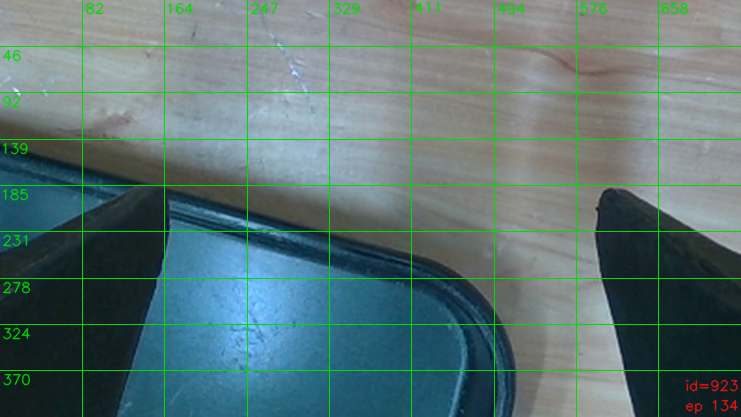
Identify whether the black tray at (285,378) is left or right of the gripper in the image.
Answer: Left.
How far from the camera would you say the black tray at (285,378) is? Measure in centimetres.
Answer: 24 cm.
